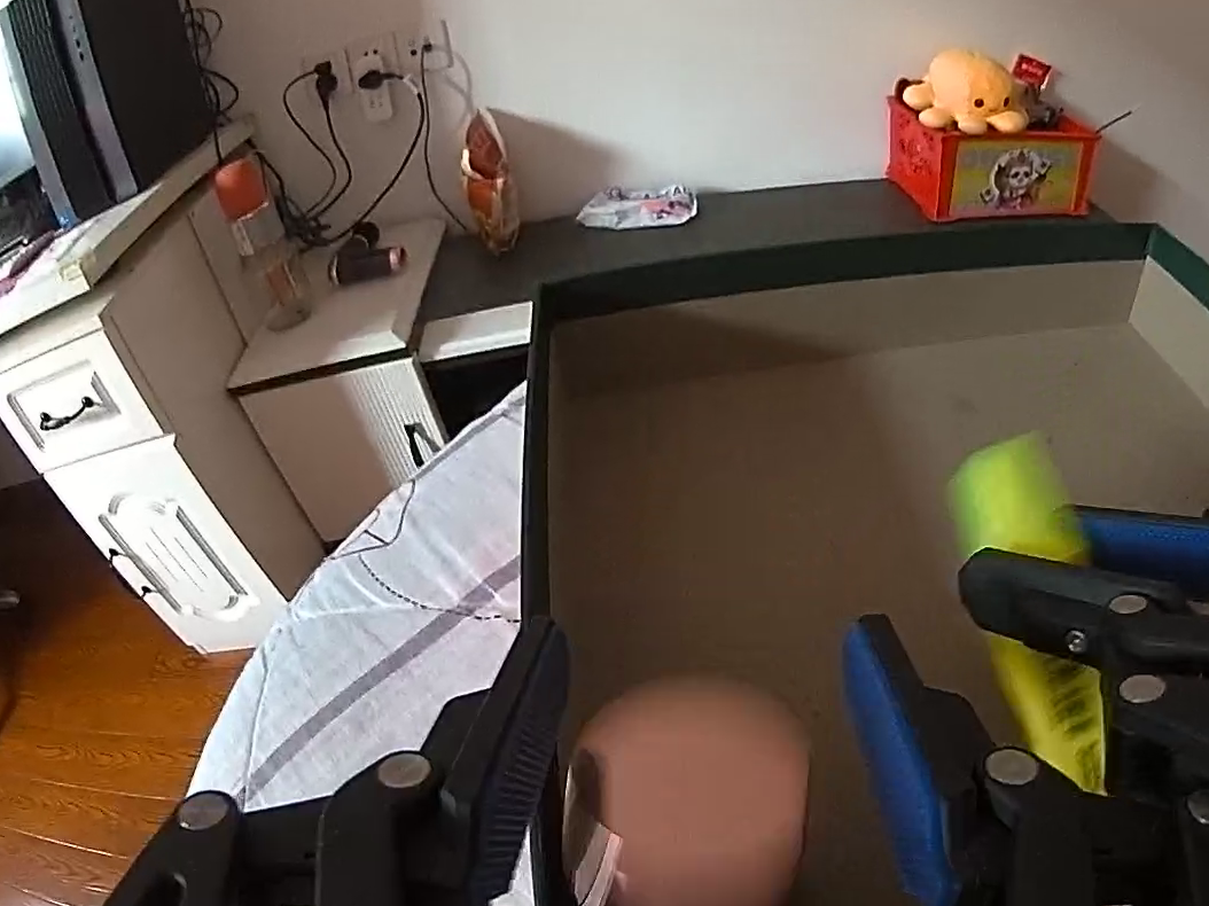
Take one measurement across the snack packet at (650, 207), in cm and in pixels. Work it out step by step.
Physical span ≈ 19.4 cm
Edge pixels: (580, 210), (697, 206)
Apparent span = √((697 - 580)² + (210 - 206)²) = 117 px
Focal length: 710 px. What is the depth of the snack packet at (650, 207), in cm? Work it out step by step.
Distance from the camera = focal length × physical span / apparent span = 710 × 19.4 / 117 = 117.7 cm
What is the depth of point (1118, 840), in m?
0.06
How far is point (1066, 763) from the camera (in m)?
0.12
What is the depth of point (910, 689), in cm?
9.5
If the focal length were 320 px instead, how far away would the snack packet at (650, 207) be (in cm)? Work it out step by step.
Distance from the camera = focal length × physical span / apparent span = 320 × 19.4 / 117 = 53.1 cm
